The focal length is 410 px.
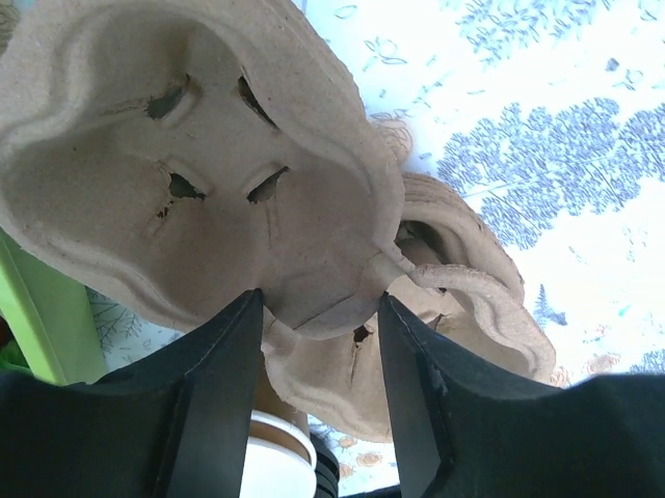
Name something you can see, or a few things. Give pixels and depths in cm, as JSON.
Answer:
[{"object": "brown pulp cup-carrier tray", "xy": [208, 156], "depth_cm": 15.5}]

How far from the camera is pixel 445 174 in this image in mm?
212

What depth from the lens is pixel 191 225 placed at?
15.8 centimetres

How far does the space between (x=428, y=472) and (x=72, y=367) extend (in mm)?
195

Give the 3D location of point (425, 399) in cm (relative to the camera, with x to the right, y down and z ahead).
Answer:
(2.0, 2.9, 8.0)

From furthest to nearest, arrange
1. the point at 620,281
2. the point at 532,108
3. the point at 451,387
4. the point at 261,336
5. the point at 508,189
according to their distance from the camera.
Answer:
1. the point at 620,281
2. the point at 508,189
3. the point at 532,108
4. the point at 261,336
5. the point at 451,387

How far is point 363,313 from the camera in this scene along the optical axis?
13.9 centimetres

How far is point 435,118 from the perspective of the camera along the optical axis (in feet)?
0.637

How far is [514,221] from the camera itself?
22.9 cm

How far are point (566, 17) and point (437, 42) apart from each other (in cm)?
5.4

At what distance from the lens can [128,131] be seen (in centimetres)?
13.7

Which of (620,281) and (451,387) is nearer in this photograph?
(451,387)

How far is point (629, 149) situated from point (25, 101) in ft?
0.829

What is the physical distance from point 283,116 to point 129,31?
0.045 meters

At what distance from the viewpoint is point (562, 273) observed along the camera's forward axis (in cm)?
25.2

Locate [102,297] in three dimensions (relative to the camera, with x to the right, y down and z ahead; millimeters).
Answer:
(-142, 28, 258)

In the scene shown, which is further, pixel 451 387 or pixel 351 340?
pixel 351 340

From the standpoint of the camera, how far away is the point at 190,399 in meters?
0.070
